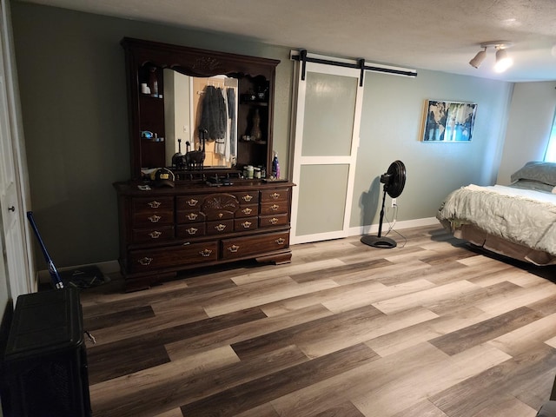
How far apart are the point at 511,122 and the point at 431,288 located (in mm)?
3931

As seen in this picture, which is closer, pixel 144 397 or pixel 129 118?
pixel 144 397

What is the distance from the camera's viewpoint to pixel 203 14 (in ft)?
8.87

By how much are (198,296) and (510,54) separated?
364cm

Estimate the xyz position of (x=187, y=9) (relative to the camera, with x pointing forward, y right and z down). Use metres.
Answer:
(2.62, -0.65, -1.43)

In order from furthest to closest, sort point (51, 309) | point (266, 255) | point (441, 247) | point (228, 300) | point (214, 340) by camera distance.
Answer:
1. point (441, 247)
2. point (266, 255)
3. point (228, 300)
4. point (214, 340)
5. point (51, 309)

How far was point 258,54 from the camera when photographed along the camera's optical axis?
12.0 ft

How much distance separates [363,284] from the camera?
3.39m

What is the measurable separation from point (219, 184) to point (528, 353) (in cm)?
268

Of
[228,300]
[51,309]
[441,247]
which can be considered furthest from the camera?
[441,247]

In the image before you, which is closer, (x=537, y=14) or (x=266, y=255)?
(x=537, y=14)

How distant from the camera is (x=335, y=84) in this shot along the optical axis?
13.6 ft

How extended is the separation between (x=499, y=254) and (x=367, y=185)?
69.6 inches

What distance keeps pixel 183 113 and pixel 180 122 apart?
3.7 inches

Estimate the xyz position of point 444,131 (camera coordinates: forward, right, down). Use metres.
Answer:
(5.13, 2.35, -1.09)

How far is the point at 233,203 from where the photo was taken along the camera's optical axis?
336cm

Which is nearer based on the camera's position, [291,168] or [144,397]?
[144,397]

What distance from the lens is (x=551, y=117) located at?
209 inches

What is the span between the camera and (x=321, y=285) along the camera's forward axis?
3.34 metres

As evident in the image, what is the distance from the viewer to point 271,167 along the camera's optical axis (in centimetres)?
383

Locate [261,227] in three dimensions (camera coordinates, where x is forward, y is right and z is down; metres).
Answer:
(3.61, -0.16, 0.19)

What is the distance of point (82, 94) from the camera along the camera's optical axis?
2.98 metres

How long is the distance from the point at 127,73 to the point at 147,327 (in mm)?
2024
